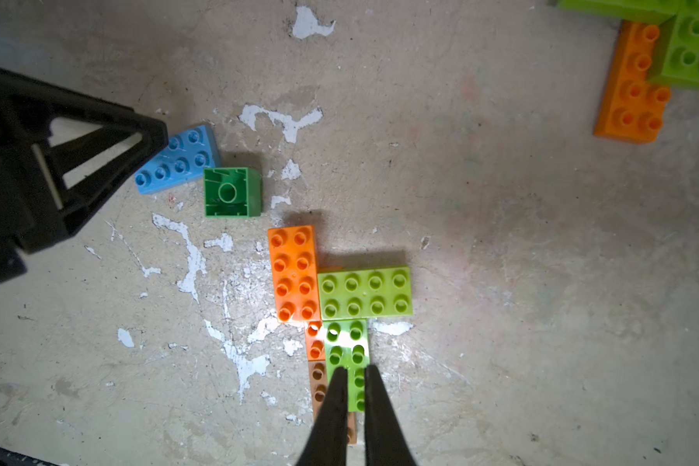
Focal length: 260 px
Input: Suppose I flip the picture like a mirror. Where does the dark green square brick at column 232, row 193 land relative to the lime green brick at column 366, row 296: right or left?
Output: Right.
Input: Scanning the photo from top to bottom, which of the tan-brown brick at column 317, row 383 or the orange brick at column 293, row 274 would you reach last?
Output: The tan-brown brick.
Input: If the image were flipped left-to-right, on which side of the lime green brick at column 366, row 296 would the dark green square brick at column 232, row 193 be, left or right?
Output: Right.
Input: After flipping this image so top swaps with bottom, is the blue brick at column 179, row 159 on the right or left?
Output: Left.
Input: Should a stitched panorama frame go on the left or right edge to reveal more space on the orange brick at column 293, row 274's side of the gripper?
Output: Left.
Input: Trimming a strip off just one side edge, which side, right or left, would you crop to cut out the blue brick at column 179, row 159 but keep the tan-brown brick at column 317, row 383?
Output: Left.
